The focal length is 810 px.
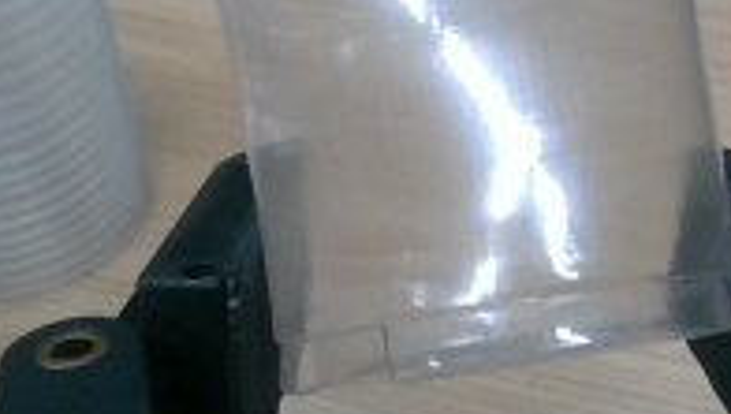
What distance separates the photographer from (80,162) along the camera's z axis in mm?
204

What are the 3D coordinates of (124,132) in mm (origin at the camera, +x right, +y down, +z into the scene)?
(-63, -20, 217)

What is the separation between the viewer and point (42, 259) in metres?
0.21

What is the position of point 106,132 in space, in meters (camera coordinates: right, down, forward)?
(-0.065, -0.019, 0.207)

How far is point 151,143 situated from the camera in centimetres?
26.5

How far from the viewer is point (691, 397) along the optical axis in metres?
0.21

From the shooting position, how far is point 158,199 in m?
0.25

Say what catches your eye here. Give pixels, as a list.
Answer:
- single clear plastic cup (464,42)

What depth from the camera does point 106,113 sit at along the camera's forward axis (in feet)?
0.67

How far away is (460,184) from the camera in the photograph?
0.07 metres

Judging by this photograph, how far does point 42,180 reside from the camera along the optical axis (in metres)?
0.20

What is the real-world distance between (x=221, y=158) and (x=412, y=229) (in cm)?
20.0

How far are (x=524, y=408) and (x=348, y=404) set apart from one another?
4.4cm
